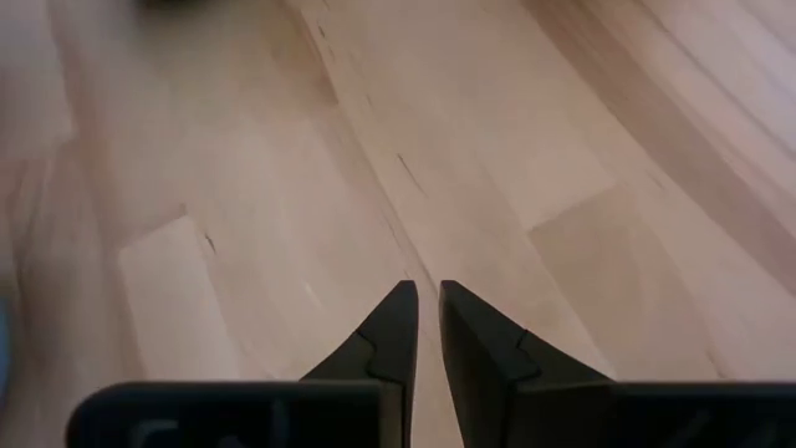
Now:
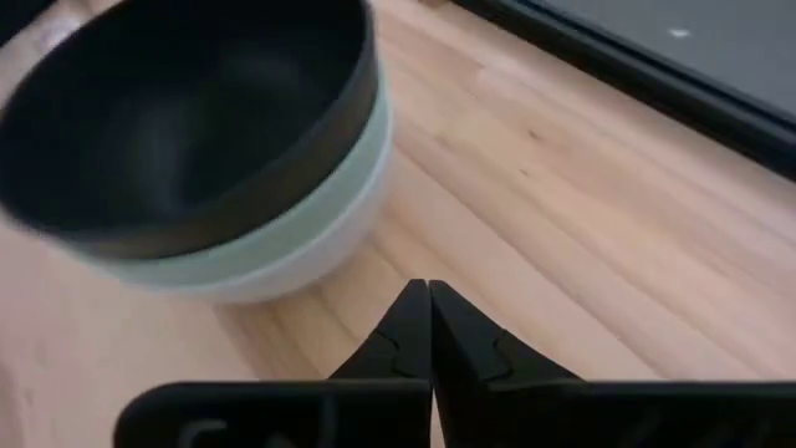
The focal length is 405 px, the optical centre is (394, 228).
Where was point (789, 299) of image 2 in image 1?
out of view
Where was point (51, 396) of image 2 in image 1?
[341, 33]
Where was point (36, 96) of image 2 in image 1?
out of view
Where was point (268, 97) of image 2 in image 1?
out of view
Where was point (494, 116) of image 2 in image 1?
out of view
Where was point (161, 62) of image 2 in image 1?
out of view
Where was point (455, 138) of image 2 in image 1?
out of view
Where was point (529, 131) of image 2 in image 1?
out of view
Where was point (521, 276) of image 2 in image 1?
out of view
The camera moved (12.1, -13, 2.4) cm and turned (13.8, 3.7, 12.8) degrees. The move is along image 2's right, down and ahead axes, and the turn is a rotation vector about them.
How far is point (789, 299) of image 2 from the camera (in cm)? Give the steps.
Match in image 1: out of view, so can't triangulate
Estimated depth ≈ 18.3 cm
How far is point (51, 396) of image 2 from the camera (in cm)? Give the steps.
Match in image 1: (341, 33)
Lens distortion: small
Without the rotation = (341, 33) rotated by (-13.8, -3.7, -12.8) degrees = (290, 158)
Shift in x = 290 - 51 = 239 px
Pixels from centre = 290 - 394 = -104 px
Depth = (focal length * move right - pixels from centre * move ahead) / shift = (405 * 12.1 - (-104) * 2.4) / 239 = (4900.5 - (-249.6)) / 239 = 5150.1 / 239 = 21.5 cm
